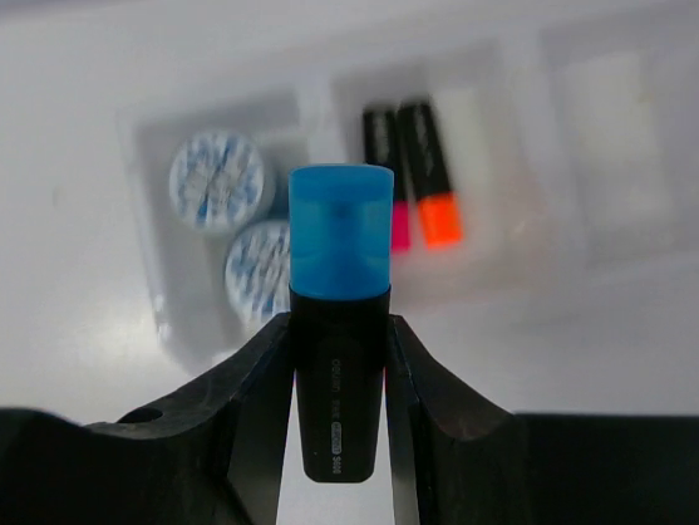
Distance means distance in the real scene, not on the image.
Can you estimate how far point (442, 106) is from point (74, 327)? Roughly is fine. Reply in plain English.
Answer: Roughly 318 millimeters.
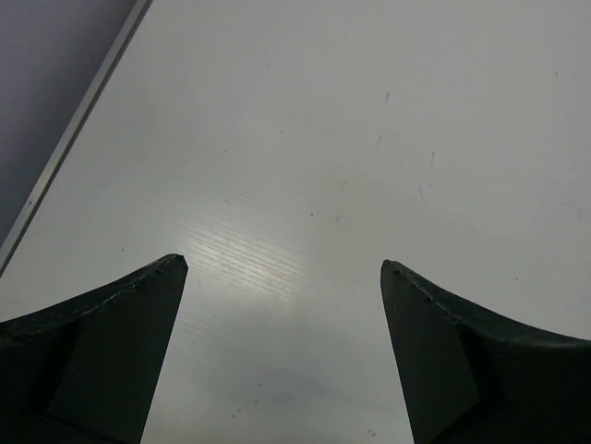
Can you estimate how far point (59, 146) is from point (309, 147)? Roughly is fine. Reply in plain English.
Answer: Roughly 268 millimeters.
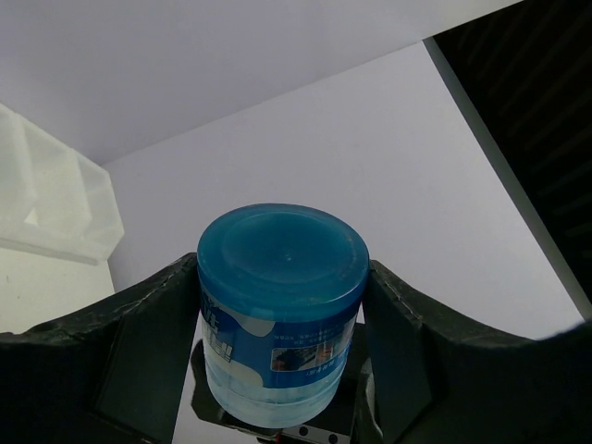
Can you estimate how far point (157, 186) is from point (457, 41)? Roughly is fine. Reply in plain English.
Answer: Roughly 3600 millimeters.
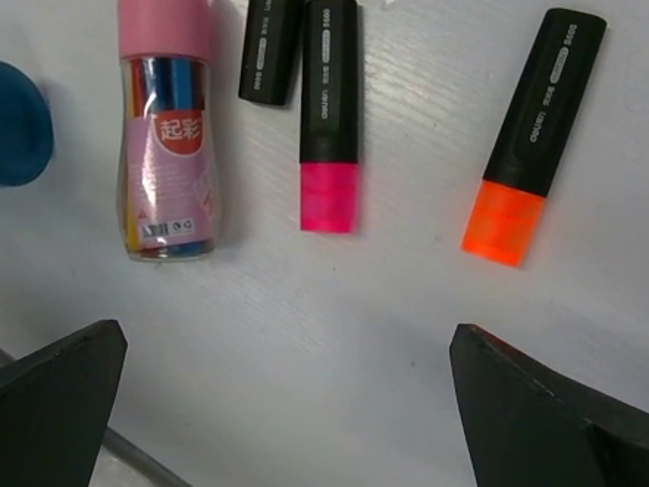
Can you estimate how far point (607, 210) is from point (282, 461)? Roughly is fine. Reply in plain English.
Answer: Roughly 203 millimeters.
